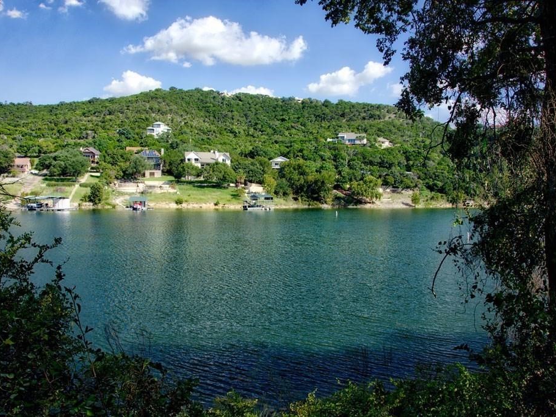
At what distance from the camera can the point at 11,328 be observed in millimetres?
4205

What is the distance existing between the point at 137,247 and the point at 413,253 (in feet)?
82.4

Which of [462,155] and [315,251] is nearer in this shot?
[462,155]

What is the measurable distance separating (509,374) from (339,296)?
1824cm

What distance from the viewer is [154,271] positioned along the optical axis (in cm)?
3004

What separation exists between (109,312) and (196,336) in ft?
18.9

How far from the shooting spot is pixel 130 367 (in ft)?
15.8

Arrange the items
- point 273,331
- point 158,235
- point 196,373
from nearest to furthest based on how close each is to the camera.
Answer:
point 196,373 → point 273,331 → point 158,235

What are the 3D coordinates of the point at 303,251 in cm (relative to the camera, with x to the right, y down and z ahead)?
(230, 390, 3764)

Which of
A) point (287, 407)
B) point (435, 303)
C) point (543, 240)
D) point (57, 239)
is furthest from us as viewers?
point (435, 303)

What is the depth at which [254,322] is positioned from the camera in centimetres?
1948

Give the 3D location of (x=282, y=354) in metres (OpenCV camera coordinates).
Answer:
(0.16, 5.50, 15.79)

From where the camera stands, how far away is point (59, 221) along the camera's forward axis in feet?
192

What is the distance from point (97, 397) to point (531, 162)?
6.31 metres

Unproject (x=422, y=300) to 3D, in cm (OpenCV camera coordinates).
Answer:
(769, 489, 2231)

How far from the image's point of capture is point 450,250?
6549 millimetres

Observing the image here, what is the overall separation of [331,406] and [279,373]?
20.3 feet

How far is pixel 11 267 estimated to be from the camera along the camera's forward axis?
715 centimetres

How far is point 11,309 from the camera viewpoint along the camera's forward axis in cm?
577

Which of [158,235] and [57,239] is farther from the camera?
[158,235]

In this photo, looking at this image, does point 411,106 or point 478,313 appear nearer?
point 411,106

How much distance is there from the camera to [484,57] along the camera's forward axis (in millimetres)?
6195

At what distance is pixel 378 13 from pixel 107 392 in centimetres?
713
